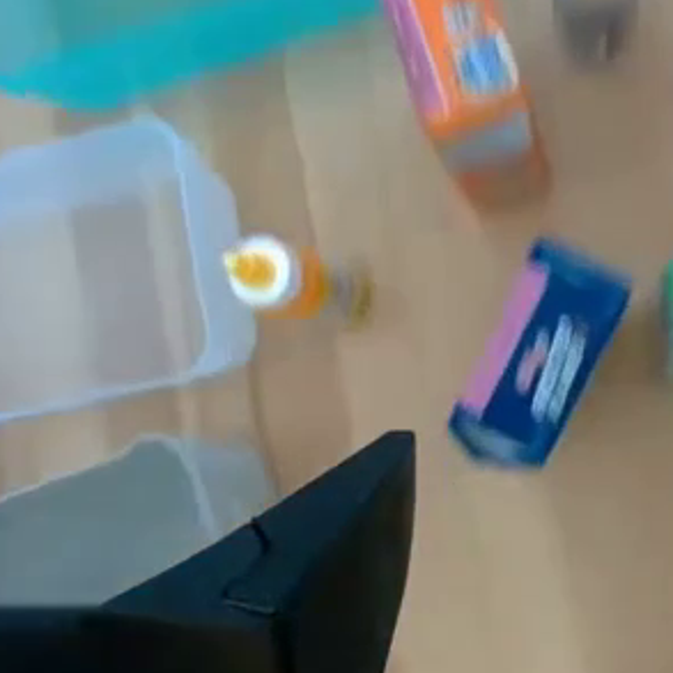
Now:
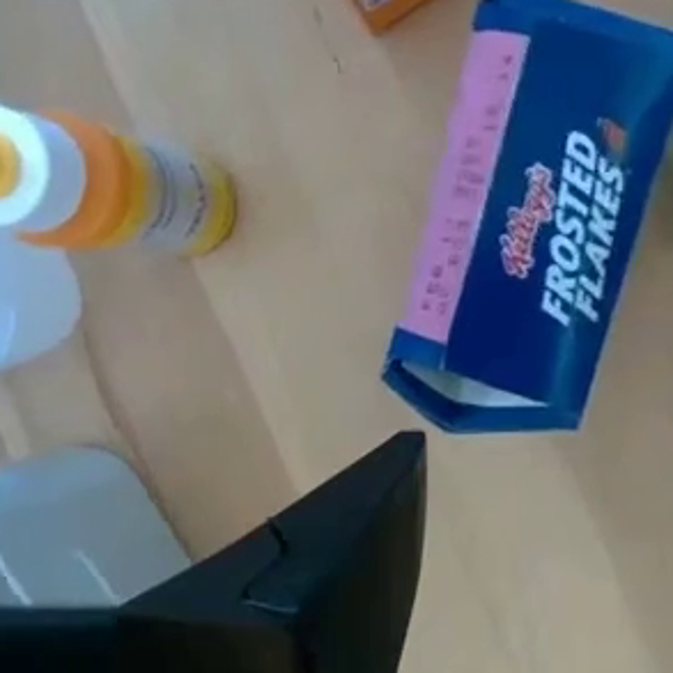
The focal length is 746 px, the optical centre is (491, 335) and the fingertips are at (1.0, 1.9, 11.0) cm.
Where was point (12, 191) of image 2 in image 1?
[269, 288]
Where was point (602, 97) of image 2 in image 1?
[579, 309]
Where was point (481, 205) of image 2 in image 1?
[512, 349]
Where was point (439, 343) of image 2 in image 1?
[478, 415]
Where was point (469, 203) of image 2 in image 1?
[506, 347]
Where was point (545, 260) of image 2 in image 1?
[537, 384]
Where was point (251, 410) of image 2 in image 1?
[349, 433]
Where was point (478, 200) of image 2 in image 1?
[511, 347]
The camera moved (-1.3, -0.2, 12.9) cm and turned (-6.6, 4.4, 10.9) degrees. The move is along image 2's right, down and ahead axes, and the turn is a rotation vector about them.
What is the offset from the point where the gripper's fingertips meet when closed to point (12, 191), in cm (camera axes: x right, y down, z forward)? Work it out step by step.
In image 1: (269, 288)
Lens distortion: small
Without the rotation = (269, 288) rotated by (6.6, -4.4, -10.9) degrees = (189, 249)
Shift in x = 189 - 12 = 177 px
Pixels from centre = 189 - 491 = -302 px
Depth = (focal length * move right - pixels from centre * move ahead) / shift = (746 * (-1.3) - (-302) * 12.9) / 177 = (-969.8 - (-3895.8)) / 177 = 2926 / 177 = 16.5 cm
Right of the camera = (x - centre x) * depth / focal length = (12 - 491) * 16.5 / 746 = -10.6 cm
Down from the camera = (y - centre y) * depth / focal length = (191 - 335) * 16.5 / 746 = -3.2 cm
Offset = (right, down, depth) - fingertips = (-10.6, -3.2, 16.5) - (1.0, 1.9, 11.0) = (-11.6, -5.1, 5.5) cm
Between the fingers? no
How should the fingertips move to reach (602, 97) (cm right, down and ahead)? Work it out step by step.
In image 1: (579, 309)
Lens distortion: small
Without the rotation = (579, 309) rotated by (6.6, -4.4, -10.9) degrees = (508, 212)
Shift in y = 212 - 97 = 115 px
Pixels from centre = 212 - 335 = -123 px
Depth = (focal length * move down - pixels from centre * move ahead) / shift = (746 * (-0.2) - (-123) * 12.9) / 115 = (-149.2 - (-1586.7)) / 115 = 1437.5 / 115 = 12.5 cm
Right of the camera = (x - centre x) * depth / focal length = (602 - 491) * 12.5 / 746 = 1.9 cm
Down from the camera = (y - centre y) * depth / focal length = (97 - 335) * 12.5 / 746 = -4.0 cm
Offset = (right, down, depth) - fingertips = (1.9, -4.0, 12.5) - (1.0, 1.9, 11.0) = (0.9, -5.9, 1.5) cm
Between the fingers? no
